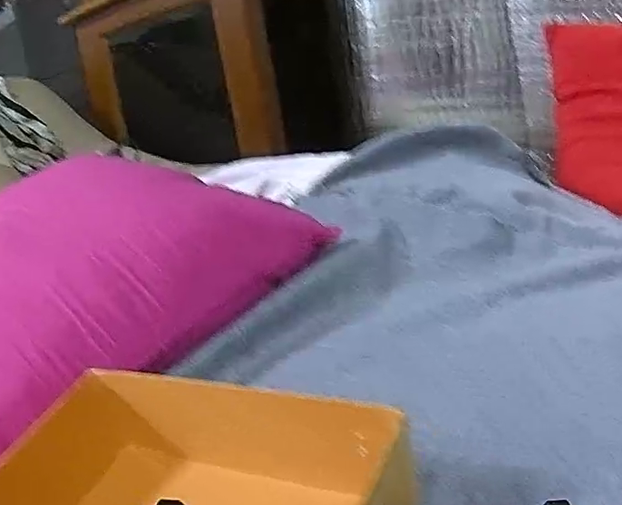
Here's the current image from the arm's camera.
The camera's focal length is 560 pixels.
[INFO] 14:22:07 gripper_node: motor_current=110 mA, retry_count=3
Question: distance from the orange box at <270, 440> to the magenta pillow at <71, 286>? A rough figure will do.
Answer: Approx. 20cm.

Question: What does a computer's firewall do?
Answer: Filters network traffic

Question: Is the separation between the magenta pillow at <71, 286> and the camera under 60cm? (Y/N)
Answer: Y.

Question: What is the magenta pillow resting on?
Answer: A grey blanket

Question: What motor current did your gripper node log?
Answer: The logged motor current was 110 mA.

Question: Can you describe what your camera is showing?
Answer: An open box sits in front of a bed or couch covered with a grey blanket, with bright pillows on it and a wooden-framed piece of furniture and a shiny silver surface behind.

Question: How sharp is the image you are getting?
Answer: It is somewhat soft and blurry, though the main objects are still easy to make out.

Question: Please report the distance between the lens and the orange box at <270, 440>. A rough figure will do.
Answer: Approx. 26cm.

